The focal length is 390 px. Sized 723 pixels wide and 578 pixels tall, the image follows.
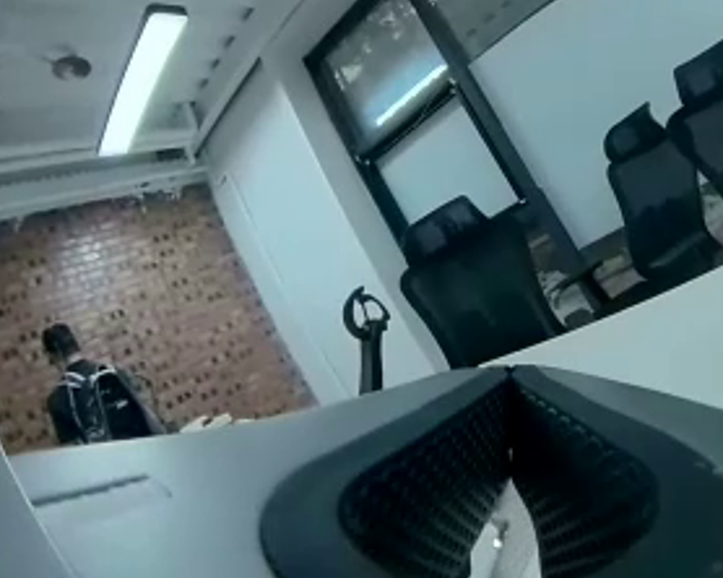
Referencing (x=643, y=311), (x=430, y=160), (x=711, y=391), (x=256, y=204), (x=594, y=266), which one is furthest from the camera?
(x=256, y=204)

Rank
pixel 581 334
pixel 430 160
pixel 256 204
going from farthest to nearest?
1. pixel 256 204
2. pixel 430 160
3. pixel 581 334

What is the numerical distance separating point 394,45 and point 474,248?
1473mm

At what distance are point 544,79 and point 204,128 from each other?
95.67 inches

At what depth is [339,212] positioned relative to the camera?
2.292 meters

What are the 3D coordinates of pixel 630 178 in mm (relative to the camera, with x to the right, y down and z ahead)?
(1011, -387, 1212)

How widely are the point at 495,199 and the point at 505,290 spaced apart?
85.8 cm

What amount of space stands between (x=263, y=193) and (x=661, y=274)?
2463 mm

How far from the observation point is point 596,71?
1.337m

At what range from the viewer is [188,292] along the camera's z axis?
290.1cm

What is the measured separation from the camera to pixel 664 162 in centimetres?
104.1

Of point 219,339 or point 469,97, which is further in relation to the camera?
point 219,339

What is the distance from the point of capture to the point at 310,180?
7.784 feet

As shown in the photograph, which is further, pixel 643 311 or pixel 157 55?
pixel 157 55

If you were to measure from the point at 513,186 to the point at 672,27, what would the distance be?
1.077 metres

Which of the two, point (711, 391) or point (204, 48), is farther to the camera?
point (204, 48)

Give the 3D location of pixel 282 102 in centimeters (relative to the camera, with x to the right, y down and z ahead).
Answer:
(-54.5, -110.5, 234.0)

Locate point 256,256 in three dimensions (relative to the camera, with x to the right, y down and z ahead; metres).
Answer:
(-0.775, -0.220, 3.043)

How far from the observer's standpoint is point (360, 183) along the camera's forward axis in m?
2.392

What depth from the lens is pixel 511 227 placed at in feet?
3.945

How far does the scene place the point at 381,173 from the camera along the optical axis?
7.778 ft

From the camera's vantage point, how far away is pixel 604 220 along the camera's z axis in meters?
1.579

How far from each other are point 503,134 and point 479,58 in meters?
0.426
